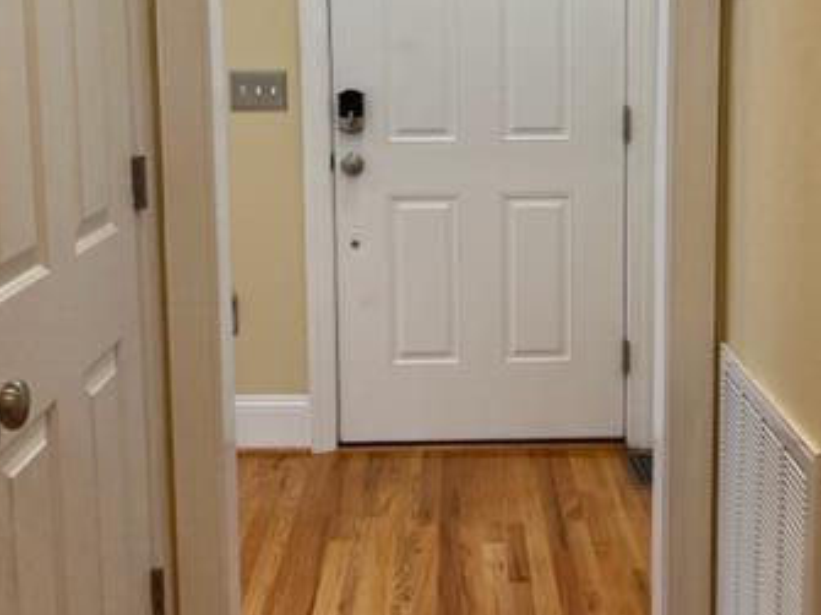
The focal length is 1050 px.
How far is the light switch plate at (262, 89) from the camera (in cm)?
319.1
